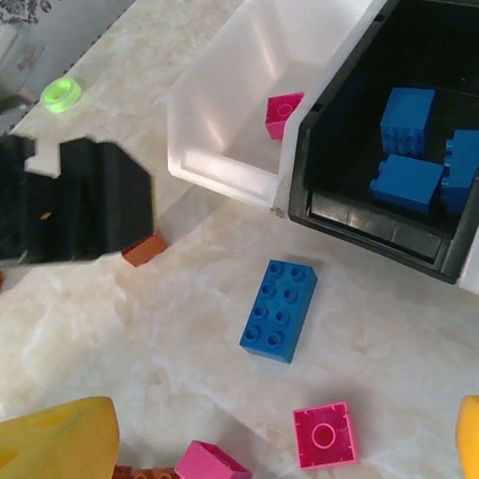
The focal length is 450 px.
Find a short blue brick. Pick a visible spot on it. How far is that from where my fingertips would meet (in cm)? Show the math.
Where the fingertips would meet: at (288, 419), depth ≈ 9.3 cm
Short blue brick: at (276, 320), depth ≈ 28.4 cm
Forward = object depth - fingertip depth = 28.4 - 9.3 = 19.1 cm
Right of the fingertips ≈ -0.6 cm
Down from the fingertips ≈ 0.9 cm
Distance = sqrt(forward^2 + right^2 + down^2) = sqrt(19.1^2 + (-0.6)^2 + 0.9^2) = 19.1 cm
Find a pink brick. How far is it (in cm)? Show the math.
Location: (324, 432)
Opposite edges: (319, 407), (329, 465)
Size in the image = sqrt((329 - 319)^2 + (465 - 407)^2) = 59 px
Real size ≈ 3.1 cm
Depth = focal length * real size / size in the image = 450 * 3.1 / 59 = 23.6 cm
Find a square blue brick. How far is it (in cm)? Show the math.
Location: (406, 184)
Opposite edges: (378, 172), (434, 190)
Size in the image = sqrt((434 - 378)^2 + (190 - 172)^2) = 59 px
Real size ≈ 3.9 cm
Depth = focal length * real size / size in the image = 450 * 3.9 / 59 = 29.7 cm
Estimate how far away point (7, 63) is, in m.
0.221
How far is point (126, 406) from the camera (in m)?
0.309
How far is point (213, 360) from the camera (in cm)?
30.8
